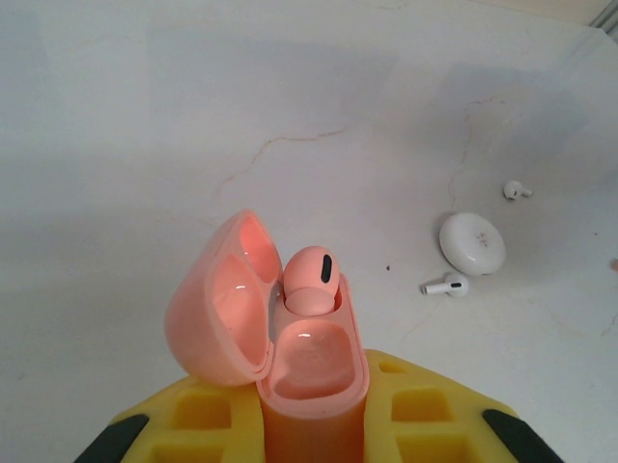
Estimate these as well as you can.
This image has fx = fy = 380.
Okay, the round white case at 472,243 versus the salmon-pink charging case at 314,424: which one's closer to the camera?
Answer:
the salmon-pink charging case
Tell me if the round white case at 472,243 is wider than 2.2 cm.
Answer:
yes
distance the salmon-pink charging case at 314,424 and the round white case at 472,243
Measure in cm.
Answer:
about 23.0 cm
